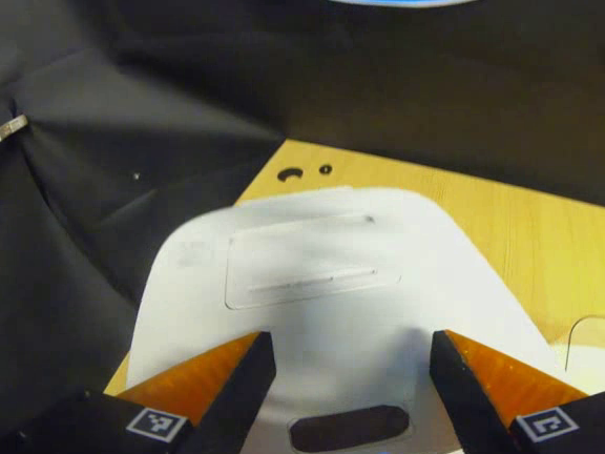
Distance from the surface at (243,88) to the surface at (321,34), in cm? 17.0
Distance from the surface at (443,168) to the surface at (150,413), in cm? 50.6
Distance from the surface at (172,200) to the surface at (591,380), in cm? 83.5
Say the depth of the surface at (591,380). In cm, please. 28.5
whether the surface at (492,28) is farther from the viewer than the surface at (321,34)
Yes or no? no
